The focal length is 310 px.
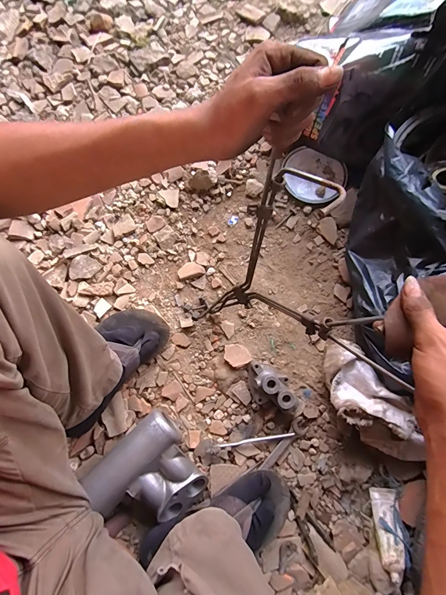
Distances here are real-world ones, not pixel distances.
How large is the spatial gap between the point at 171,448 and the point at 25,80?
0.875m

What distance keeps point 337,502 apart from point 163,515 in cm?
31.3

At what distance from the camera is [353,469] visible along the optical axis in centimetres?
57.6

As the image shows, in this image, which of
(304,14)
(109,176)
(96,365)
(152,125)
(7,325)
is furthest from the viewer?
(304,14)

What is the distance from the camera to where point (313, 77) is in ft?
0.740

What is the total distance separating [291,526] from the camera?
555 millimetres

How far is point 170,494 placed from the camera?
1.686 ft

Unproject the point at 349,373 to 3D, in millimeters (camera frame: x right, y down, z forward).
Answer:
(235, 140, 578)

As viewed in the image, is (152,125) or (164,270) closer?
(152,125)

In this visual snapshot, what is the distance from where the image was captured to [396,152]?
0.504 meters

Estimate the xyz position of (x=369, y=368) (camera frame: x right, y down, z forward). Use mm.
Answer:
(267, 130, 569)

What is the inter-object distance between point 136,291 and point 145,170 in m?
0.375

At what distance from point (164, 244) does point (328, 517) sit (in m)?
0.607

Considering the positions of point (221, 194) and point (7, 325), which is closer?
point (7, 325)

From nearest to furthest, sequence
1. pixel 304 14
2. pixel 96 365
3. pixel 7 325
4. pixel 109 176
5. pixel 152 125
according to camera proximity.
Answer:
pixel 7 325, pixel 152 125, pixel 109 176, pixel 96 365, pixel 304 14

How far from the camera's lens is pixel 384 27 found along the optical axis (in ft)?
1.802

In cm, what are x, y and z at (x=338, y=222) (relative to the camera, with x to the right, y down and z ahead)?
(24.6, -16.0, 66.5)

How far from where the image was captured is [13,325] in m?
0.247

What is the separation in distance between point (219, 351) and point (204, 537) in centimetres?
29.9

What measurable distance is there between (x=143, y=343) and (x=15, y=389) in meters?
0.324

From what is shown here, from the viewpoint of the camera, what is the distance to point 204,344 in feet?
2.067

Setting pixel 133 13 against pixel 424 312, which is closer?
pixel 424 312

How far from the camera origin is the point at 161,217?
2.220ft
